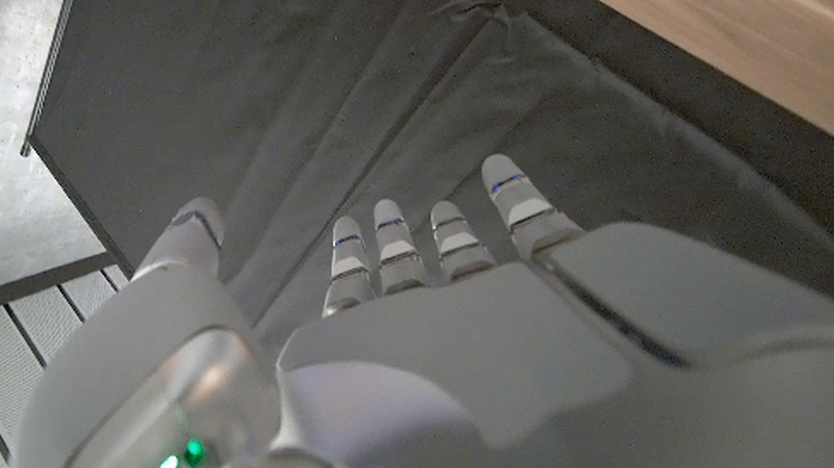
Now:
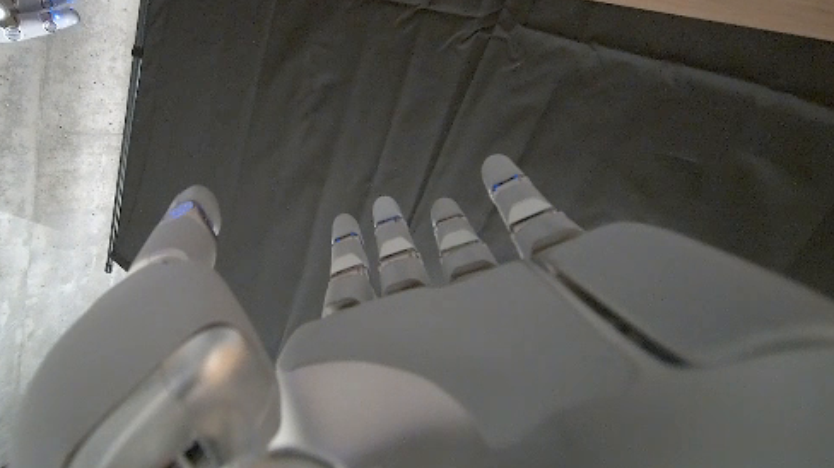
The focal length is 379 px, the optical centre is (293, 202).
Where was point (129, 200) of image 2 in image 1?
[57, 82]
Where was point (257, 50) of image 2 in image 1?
out of view
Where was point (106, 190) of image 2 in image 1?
[36, 63]
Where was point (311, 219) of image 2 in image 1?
[247, 165]
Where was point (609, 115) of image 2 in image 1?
[585, 148]
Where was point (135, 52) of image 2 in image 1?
out of view
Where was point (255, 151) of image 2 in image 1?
[204, 69]
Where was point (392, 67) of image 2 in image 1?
[375, 18]
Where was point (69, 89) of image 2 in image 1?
out of view
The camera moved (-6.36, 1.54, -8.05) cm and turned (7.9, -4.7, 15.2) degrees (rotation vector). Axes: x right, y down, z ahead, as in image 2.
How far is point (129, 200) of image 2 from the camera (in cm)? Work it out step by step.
Match in image 1: (57, 82)
Lens distortion: small, but non-square pixels can throw off triangulation
Depth ≈ 104.6 cm
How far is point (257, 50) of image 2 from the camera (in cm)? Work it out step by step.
Match in image 1: out of view, so can't triangulate
Depth ≈ 77.4 cm
